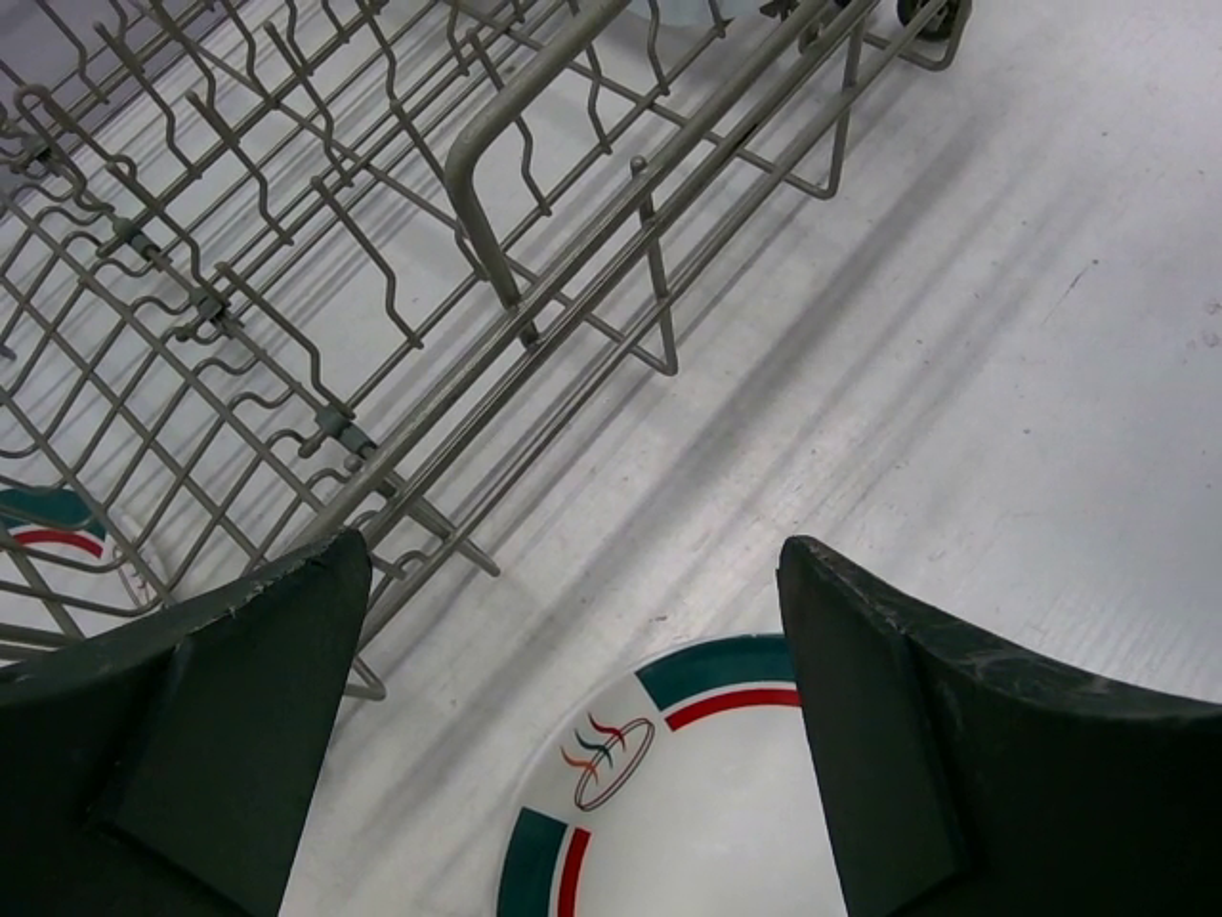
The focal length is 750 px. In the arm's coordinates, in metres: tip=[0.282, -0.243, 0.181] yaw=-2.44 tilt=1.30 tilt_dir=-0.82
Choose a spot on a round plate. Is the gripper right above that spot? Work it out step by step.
Round plate: pixel (669, 803)
Spot straight below the gripper: (652, 663)
Gap right in the picture ≈ 0.003 m
Gap up in the picture ≈ -0.049 m
Picture right, in the arm's axes = (cos(yaw), sin(yaw)) = (cos(-2.44), sin(-2.44)) = (-0.764, -0.645)
Picture up, in the arm's axes = (-sin(yaw), cos(yaw)) = (0.645, -0.764)
Move = gap right * picture right + gap up * picture up = 0.003 * (-0.764, -0.645) + (-0.049) * (0.645, -0.764) = (-0.034, 0.036) m
New position = tip + move = (0.282, -0.243) + (-0.034, 0.036) = (0.248, -0.207) m
Distance to move = sqrt((-0.034)^2 + 0.036^2) = 0.050 m
Lined up (within 0.02 m)? 0.050 >= 0.02, so no
